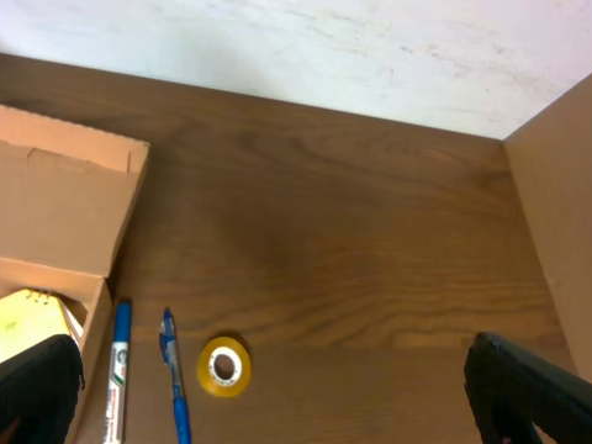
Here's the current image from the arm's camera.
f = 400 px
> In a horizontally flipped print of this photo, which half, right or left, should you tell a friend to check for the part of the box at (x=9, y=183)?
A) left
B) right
B) right
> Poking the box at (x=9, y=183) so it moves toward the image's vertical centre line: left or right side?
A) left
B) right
A) left
